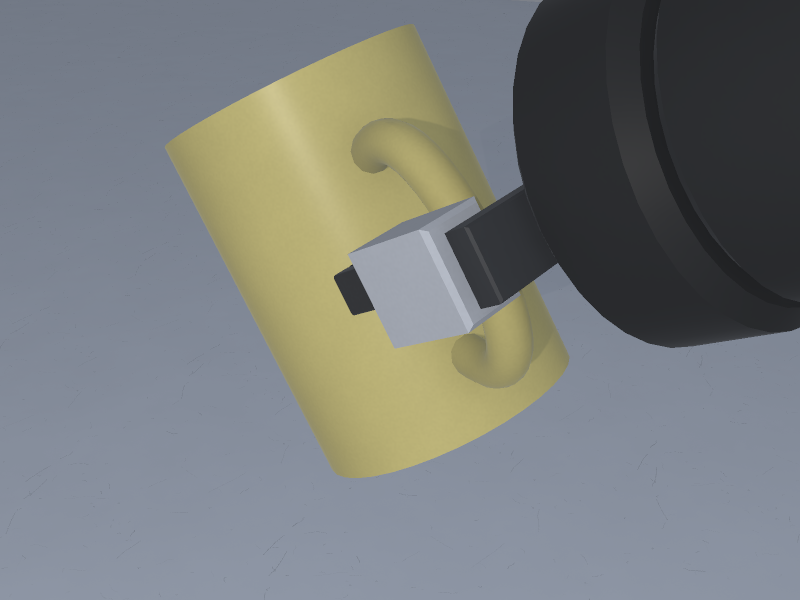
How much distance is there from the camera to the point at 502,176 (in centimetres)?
122.6

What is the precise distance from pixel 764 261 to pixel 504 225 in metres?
0.04

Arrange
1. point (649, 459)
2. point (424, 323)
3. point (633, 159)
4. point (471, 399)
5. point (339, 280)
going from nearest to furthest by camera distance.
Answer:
point (633, 159) < point (424, 323) < point (339, 280) < point (471, 399) < point (649, 459)

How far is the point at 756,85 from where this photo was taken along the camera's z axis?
0.473ft

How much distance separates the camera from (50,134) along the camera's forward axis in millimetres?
1392

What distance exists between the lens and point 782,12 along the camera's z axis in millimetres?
141

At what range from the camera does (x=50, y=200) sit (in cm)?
114.0

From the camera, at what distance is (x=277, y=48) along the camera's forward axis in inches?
77.25

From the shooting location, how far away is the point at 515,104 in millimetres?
176

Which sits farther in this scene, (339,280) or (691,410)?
(691,410)

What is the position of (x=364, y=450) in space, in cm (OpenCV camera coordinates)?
(-0.9, 3.6, 25.0)

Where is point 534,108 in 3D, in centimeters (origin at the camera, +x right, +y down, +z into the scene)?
(2.2, -3.2, 17.2)

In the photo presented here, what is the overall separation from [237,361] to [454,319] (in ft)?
2.07

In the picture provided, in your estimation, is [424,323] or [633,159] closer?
[633,159]

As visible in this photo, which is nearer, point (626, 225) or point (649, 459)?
point (626, 225)

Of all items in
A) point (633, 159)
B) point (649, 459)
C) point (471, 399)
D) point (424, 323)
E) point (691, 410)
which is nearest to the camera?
point (633, 159)

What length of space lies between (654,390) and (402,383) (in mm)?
546

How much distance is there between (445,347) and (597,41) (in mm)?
95

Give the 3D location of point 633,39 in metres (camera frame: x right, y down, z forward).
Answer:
(0.036, -0.041, 0.161)

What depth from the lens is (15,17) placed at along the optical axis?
7.506 ft

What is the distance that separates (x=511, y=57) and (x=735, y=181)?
5.891 ft

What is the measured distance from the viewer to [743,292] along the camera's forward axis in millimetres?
167

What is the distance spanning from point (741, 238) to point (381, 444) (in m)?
0.12
